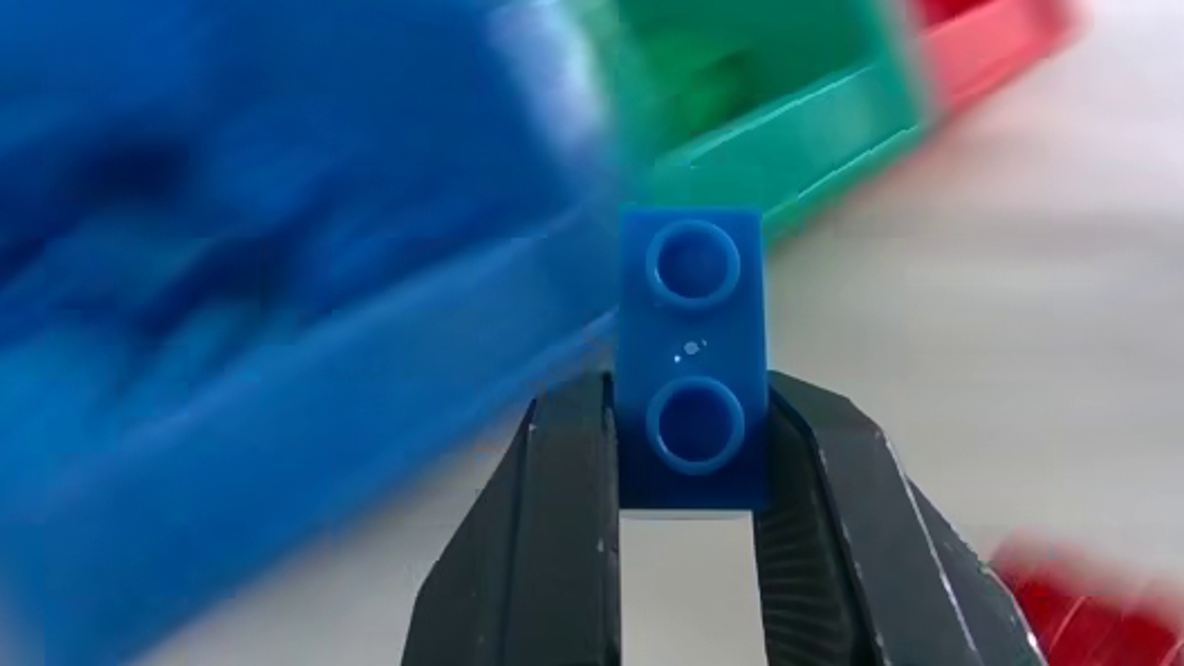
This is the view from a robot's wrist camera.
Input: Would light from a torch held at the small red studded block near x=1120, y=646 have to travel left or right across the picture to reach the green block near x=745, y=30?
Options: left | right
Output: left
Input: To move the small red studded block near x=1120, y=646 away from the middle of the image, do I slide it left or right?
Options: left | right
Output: right
